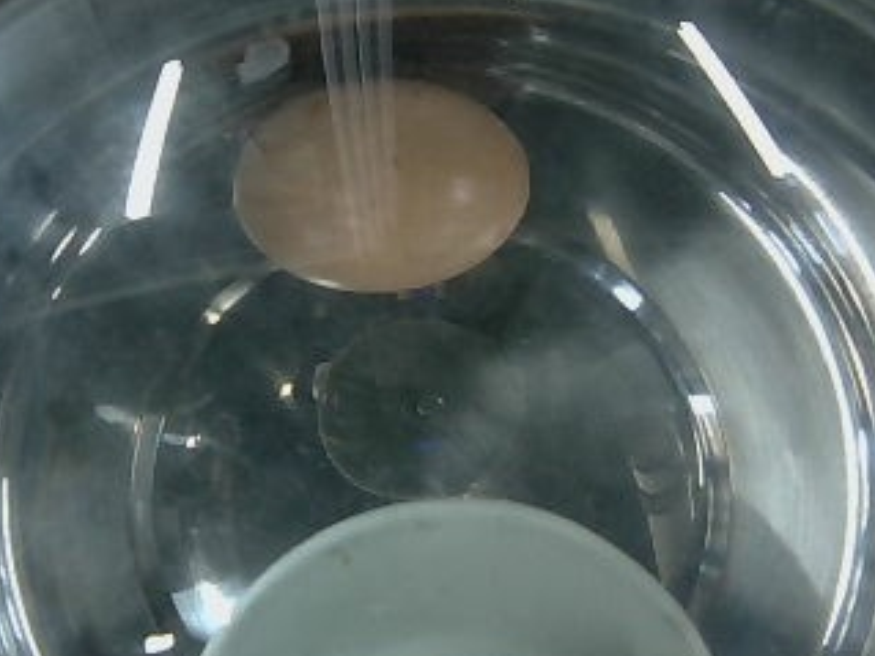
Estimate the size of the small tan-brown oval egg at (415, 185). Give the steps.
True size ≈ 5.9 cm
Endpoints: (234, 185), (528, 185)
Apparent size = 528 - 234 = 294 px
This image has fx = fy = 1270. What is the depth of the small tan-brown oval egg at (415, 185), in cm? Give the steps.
Depth = focal length · true size / apparent size = 1270 · 5.9 / 294 = 25.5 cm
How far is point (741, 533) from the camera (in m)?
0.274
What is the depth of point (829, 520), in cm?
25.9
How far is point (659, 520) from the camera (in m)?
0.283
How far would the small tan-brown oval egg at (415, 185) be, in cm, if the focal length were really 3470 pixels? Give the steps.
Depth = focal length · true size / apparent size = 3470 · 5.9 / 294 = 69.6 cm
